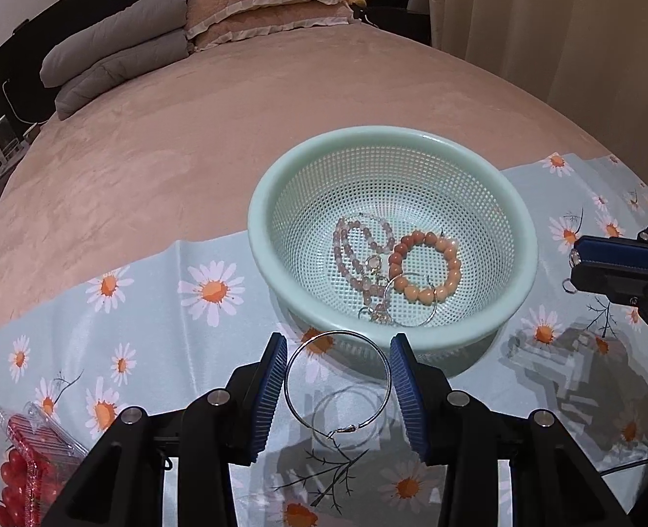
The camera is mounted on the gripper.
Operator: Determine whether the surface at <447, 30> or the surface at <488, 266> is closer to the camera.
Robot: the surface at <488, 266>
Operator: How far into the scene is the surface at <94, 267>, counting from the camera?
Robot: 26.9 cm
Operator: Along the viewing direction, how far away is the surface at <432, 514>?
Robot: 13.8 cm
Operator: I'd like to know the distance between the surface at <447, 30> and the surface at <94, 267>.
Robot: 169.4 cm
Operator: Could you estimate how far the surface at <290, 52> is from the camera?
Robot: 68.0 cm
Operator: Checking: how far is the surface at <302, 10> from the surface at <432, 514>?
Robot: 143.2 cm
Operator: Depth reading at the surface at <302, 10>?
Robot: 90.4 cm
